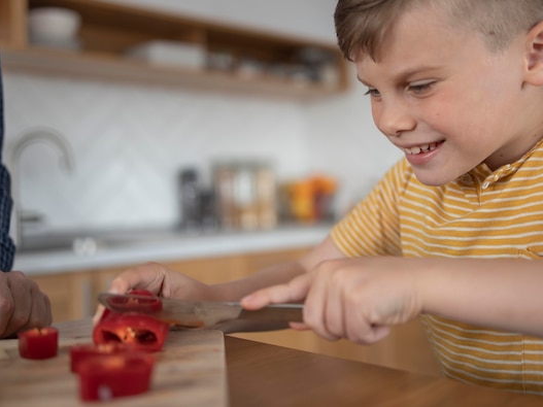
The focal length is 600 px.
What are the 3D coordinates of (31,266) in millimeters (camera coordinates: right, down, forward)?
(-726, 190, 1807)

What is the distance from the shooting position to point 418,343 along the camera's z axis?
2.28m

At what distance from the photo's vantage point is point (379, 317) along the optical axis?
1.81 feet

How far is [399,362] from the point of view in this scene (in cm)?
237

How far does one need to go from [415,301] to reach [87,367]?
0.96 feet

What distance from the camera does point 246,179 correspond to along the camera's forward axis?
2916 mm

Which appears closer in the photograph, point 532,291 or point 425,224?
point 532,291

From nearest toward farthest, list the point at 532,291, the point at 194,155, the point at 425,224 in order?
the point at 532,291, the point at 425,224, the point at 194,155

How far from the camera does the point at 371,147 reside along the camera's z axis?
9.84 feet

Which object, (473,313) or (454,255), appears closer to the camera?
(473,313)

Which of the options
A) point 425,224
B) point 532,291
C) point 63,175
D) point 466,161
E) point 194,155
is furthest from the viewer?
point 194,155

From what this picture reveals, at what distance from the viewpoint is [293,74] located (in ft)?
9.80

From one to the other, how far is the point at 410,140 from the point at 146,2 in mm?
1811

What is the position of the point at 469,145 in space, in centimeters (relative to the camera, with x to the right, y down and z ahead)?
(24, -7, 73)

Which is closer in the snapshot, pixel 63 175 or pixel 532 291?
pixel 532 291

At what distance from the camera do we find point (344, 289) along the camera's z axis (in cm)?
56

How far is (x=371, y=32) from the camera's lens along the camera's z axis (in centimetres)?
69

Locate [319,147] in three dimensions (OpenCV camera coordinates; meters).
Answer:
(0.26, -0.30, 3.29)

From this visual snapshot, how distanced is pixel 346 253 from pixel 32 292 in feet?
1.60

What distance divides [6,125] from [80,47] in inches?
16.0

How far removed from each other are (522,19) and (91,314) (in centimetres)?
161

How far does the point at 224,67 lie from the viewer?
2659mm

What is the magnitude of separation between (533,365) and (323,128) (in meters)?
2.59
